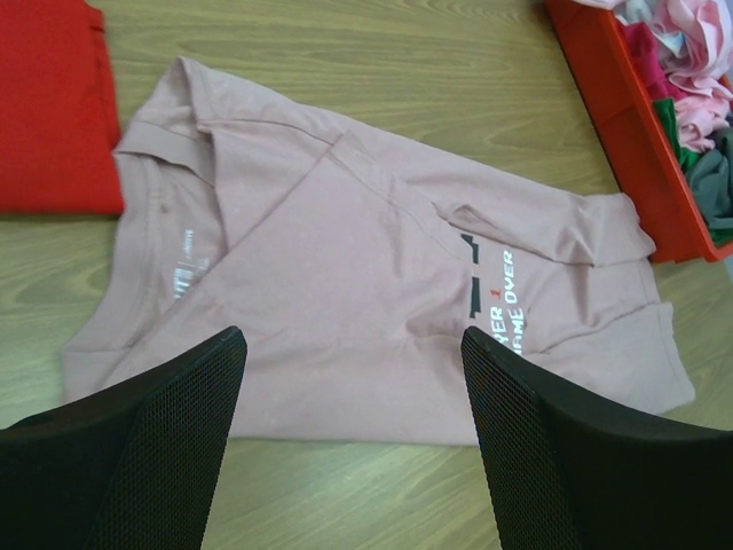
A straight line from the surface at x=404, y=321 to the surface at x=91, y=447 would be 31 cm long.
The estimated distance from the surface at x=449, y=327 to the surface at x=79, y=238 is 29 cm.
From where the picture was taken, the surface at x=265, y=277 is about 32 cm away.
